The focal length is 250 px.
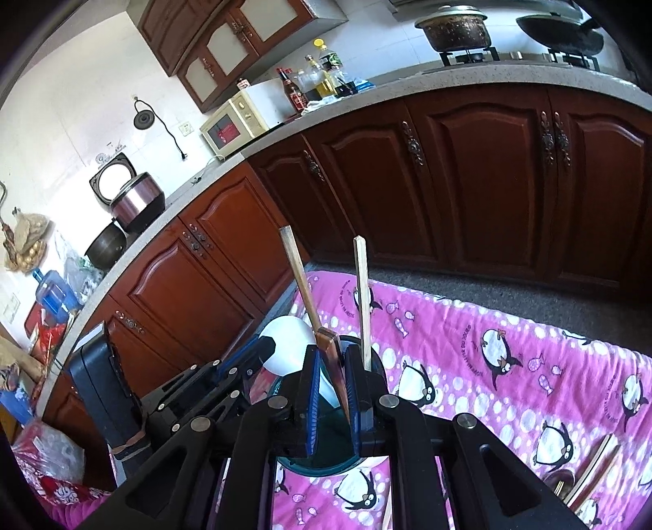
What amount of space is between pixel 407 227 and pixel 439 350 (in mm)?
708

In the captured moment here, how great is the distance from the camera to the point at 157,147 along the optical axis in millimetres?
1075

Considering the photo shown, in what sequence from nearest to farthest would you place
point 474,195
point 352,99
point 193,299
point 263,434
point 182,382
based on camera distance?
point 263,434 → point 182,382 → point 352,99 → point 474,195 → point 193,299

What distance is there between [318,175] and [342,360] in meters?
0.920

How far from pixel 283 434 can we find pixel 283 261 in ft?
4.161

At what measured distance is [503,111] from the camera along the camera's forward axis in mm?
380

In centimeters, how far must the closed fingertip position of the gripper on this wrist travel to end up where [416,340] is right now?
19.0

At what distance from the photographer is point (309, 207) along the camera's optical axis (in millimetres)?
1088

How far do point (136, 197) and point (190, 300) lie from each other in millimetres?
508

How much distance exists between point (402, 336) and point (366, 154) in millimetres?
656

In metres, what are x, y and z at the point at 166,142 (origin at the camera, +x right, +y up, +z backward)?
(-0.999, 0.910, -1.106)

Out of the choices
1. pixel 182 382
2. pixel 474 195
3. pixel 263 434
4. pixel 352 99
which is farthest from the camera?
pixel 474 195

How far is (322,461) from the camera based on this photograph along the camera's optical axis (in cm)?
16.4

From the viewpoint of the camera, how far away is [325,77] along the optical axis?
787mm

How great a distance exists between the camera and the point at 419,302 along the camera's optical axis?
0.965ft

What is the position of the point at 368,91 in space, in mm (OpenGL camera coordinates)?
(110, 543, -524)

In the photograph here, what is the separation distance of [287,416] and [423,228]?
890mm

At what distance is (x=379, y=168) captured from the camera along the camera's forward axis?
0.748 m

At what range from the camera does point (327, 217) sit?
3.532 ft

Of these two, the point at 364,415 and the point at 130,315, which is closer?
the point at 364,415

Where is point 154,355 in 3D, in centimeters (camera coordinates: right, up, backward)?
(-73.4, -27.7, -85.2)

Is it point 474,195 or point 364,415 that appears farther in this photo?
point 474,195

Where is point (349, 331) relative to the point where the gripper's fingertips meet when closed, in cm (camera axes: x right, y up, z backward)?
(2.8, -2.1, -21.8)

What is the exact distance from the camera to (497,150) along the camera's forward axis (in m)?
0.474

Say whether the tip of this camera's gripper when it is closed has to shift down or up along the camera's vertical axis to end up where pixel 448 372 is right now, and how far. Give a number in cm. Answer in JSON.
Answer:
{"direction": "down", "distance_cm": 5.8}

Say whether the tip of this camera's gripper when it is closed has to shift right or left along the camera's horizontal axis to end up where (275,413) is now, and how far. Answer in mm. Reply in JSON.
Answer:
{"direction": "left", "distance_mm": 18}
